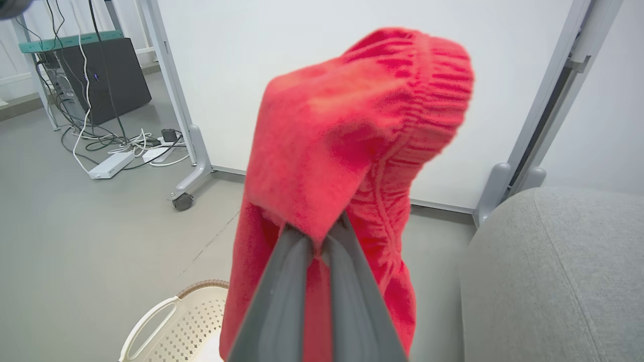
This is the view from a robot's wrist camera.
Query: Need depth of the spot at pixel (125, 266) from the camera. No need to be exact. Answer in a sentence.
Result: It's about 67 cm away.
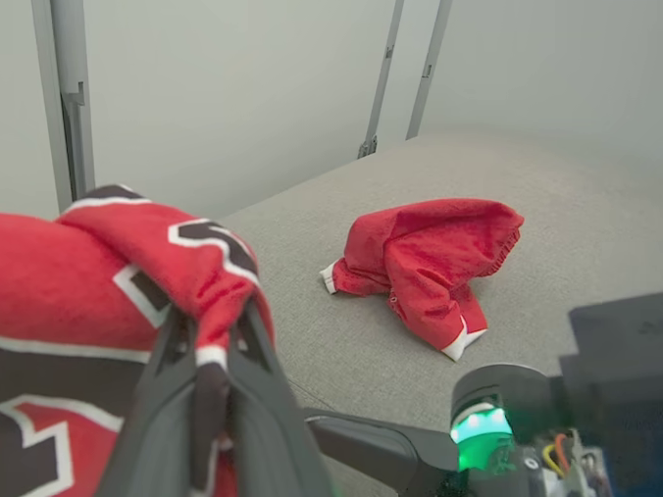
Query: Need depth of the spot at pixel (46, 268) from the camera. No need to be exact. Answer in a sentence.
Result: It's about 9 cm away.
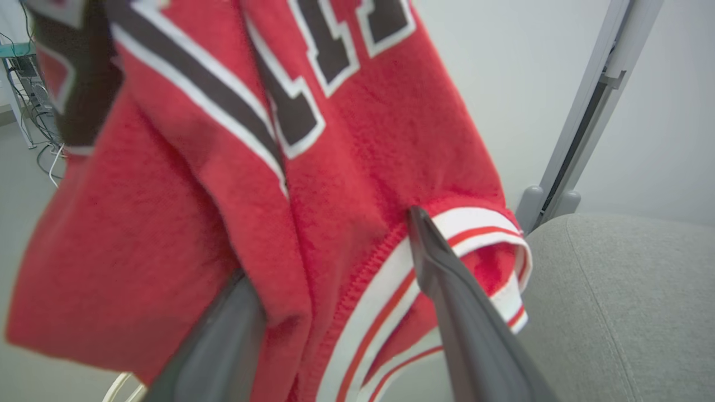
Query: Need depth of the spot at pixel (524, 24) from the camera. No need to be exact. Answer in a sentence.
Result: It's about 47 cm away.
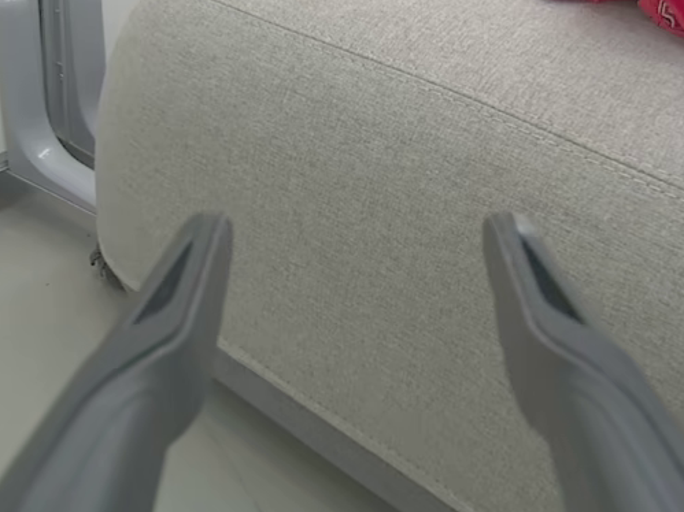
Query: Need depth of the spot at pixel (129, 266) from the camera. No need to be exact. Answer in a sentence.
Result: It's about 48 cm away.
